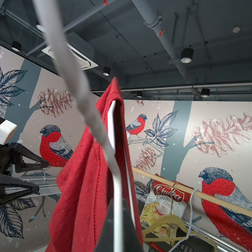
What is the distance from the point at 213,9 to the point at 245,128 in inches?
106.52

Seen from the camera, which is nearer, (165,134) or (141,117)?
(165,134)

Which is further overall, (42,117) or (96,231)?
(42,117)

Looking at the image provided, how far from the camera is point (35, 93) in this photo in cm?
73.0

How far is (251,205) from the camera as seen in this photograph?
1.812 ft

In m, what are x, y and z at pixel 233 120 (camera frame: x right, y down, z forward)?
(0.448, -0.020, 0.625)

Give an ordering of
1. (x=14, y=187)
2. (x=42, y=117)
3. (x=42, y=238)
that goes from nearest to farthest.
(x=14, y=187) < (x=42, y=117) < (x=42, y=238)

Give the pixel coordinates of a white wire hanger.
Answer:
(66, 65)

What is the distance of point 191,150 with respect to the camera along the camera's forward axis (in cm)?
70.0

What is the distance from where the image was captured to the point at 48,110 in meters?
0.791

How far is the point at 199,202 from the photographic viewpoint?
0.646m

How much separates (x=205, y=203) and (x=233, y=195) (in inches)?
4.23

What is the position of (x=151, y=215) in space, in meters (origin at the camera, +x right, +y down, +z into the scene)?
(0.104, 0.351, 0.611)

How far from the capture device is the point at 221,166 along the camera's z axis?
2.041 ft

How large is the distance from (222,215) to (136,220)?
0.685 meters

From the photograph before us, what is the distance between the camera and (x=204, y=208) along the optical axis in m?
0.633

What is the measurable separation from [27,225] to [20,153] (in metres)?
0.752

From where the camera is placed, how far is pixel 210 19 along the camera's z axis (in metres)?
2.565
